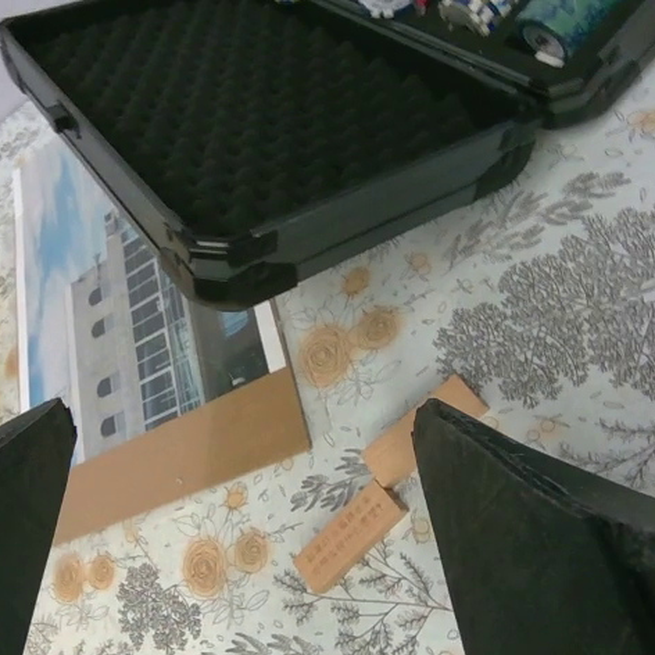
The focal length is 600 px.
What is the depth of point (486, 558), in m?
0.10
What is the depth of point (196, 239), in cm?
25.3
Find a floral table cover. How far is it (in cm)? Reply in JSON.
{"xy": [612, 292], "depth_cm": 31.9}
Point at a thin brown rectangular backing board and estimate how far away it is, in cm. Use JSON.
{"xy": [244, 430], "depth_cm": 43.1}
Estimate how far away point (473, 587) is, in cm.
11.1
